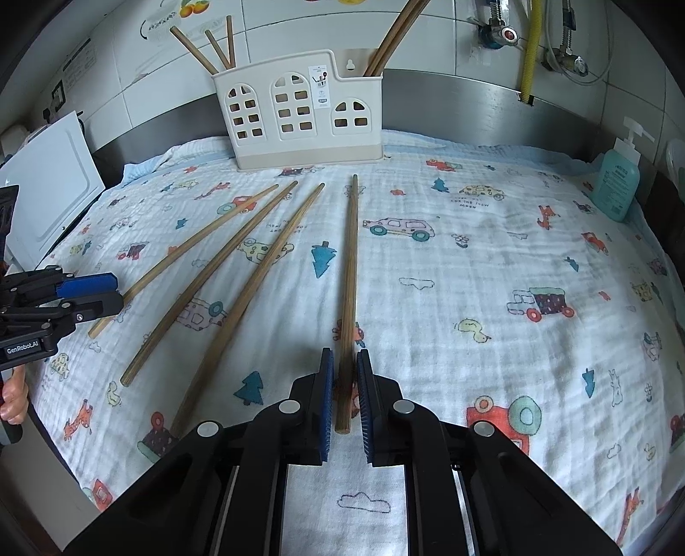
* **the surface at (441, 198) depth from viewpoint:** 224 mm
* **the surface at (508, 294) depth from viewpoint:** 149 mm
* **the surface at (518, 419) depth from viewpoint:** 97 mm
* **the surface at (331, 461) depth from viewpoint:** 99 mm
* **the surface at (279, 136) depth from viewpoint:** 266 mm
* **the surface at (250, 320) depth from viewpoint:** 151 mm
* **true distance the surface at (518, 419) to the surface at (441, 198):** 197 mm
